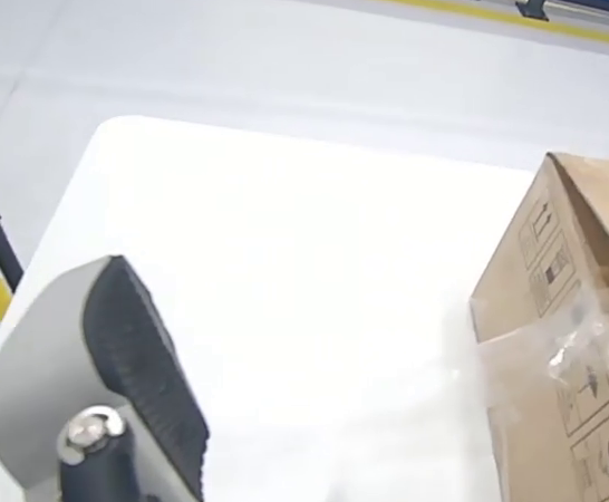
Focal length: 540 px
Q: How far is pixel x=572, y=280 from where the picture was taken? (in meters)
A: About 0.273 m.
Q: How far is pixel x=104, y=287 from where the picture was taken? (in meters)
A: About 0.101 m.
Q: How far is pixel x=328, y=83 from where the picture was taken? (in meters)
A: About 1.831 m.
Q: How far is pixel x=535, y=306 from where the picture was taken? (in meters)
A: About 0.314 m.
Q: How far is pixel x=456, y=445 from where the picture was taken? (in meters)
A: About 0.362 m.
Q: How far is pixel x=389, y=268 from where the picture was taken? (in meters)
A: About 0.464 m.
